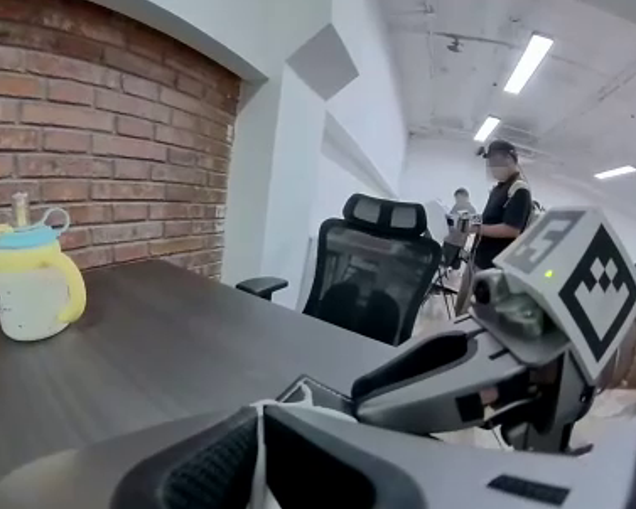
| closest between the surface at 422,300 and the surface at 382,172 | surface at 422,300 |
| depth to the surface at 414,268 (cm) | 105.0 |
| distance from the surface at 414,268 to the surface at 414,101 (cm) | 476.8 |
| depth at the surface at 289,135 (cm) | 95.6 |
| camera range to the surface at 414,101 (cm) | 453.3 |
| the surface at 270,324 depth estimate (cm) | 46.4 |
| depth at the surface at 64,447 (cm) | 11.5 |
